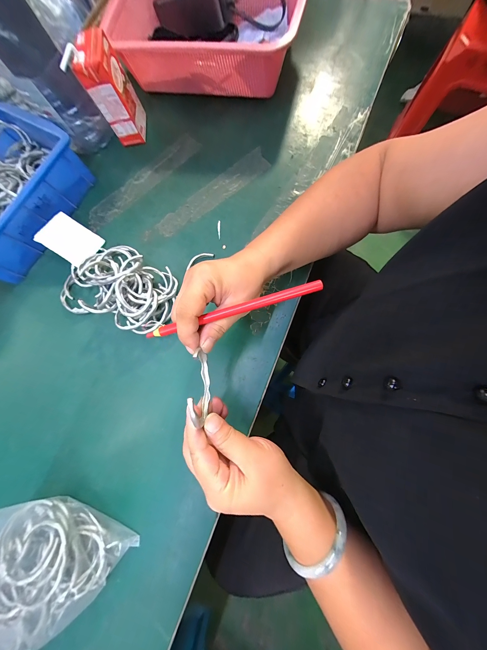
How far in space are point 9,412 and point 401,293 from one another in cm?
50.3

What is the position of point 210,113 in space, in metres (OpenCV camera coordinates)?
(-0.055, -0.354, 0.382)

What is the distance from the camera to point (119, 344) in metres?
0.33

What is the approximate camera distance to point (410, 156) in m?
0.23

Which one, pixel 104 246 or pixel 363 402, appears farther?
pixel 104 246

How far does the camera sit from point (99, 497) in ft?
0.93

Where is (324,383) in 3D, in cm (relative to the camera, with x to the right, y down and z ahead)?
(9.0, 6.4, 25.1)

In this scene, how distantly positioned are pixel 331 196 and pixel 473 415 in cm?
23.2

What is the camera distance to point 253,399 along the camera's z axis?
289mm

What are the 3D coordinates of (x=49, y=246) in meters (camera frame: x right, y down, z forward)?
(-0.286, -0.116, 0.336)

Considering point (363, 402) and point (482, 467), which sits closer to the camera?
point (482, 467)

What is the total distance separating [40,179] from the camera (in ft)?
1.06

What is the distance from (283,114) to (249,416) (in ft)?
1.57

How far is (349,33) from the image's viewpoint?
0.38m

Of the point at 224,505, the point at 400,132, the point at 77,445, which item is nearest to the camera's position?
the point at 224,505

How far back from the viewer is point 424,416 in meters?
0.15

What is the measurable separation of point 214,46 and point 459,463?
513mm

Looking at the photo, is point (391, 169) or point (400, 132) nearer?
point (391, 169)

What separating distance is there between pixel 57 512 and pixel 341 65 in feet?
2.45

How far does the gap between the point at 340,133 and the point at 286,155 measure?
0.09 metres

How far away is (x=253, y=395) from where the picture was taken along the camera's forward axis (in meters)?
0.29

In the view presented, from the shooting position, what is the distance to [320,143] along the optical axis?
0.35 metres

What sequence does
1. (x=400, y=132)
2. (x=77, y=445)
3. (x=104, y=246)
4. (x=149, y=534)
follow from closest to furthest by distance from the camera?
1. (x=149, y=534)
2. (x=77, y=445)
3. (x=104, y=246)
4. (x=400, y=132)
